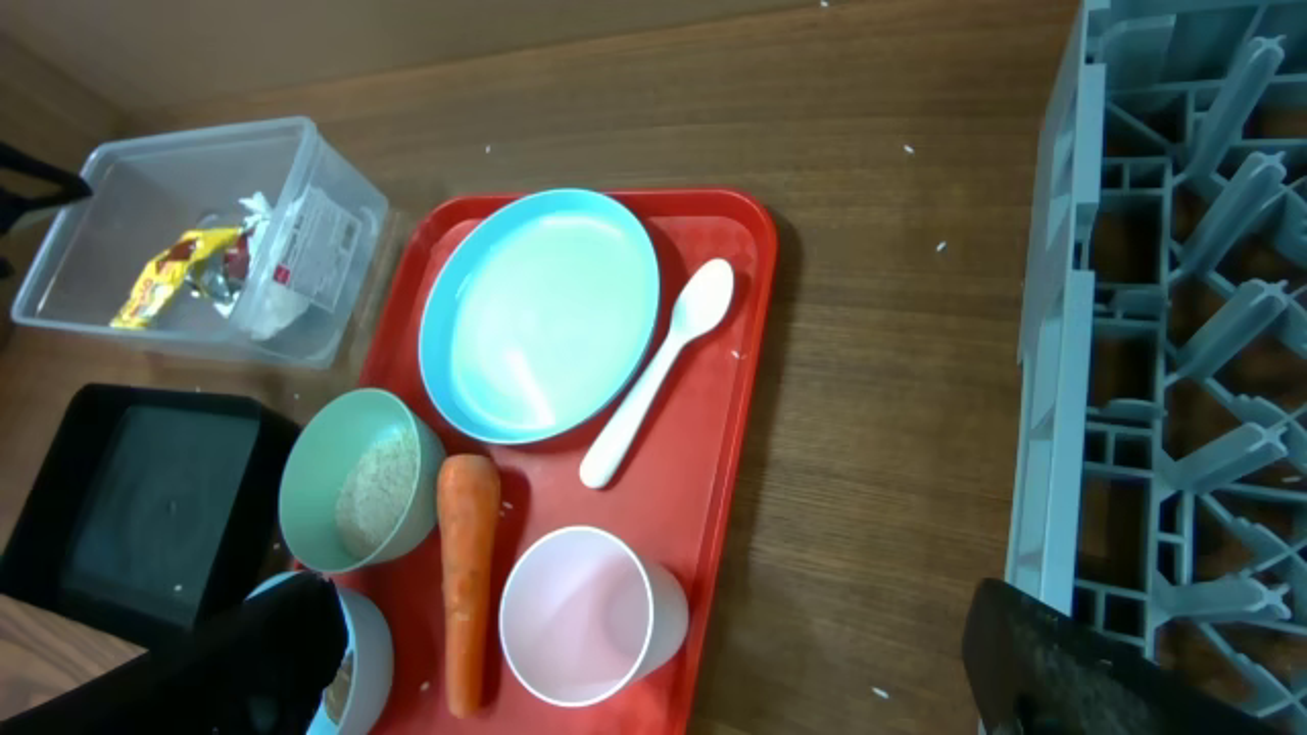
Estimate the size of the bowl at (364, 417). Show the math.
True size ≈ 12.1 cm
Edge pixels: (350, 569), (372, 389)
Apparent size = √((372 − 350)² + (569 − 389)²) = 181 px
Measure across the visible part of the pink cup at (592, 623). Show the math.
True size ≈ 7.7 cm
Edge pixels: (542, 537), (628, 683)
Apparent size = √((628 − 542)² + (683 − 537)²) = 169 px
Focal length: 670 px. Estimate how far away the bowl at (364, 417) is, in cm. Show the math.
Depth = focal length × true size / apparent size = 670 × 12.1 / 181 = 44.8 cm
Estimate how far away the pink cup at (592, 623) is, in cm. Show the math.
Depth = focal length × true size / apparent size = 670 × 7.7 / 169 = 30.5 cm
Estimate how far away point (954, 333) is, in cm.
35.7
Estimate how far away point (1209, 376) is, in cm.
28.9
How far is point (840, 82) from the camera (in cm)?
44.0
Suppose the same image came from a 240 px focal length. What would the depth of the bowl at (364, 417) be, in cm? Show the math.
Depth = focal length × true size / apparent size = 240 × 12.1 / 181 = 16.0 cm
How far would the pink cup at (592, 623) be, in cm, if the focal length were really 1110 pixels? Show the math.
Depth = focal length × true size / apparent size = 1110 × 7.7 / 169 = 50.6 cm
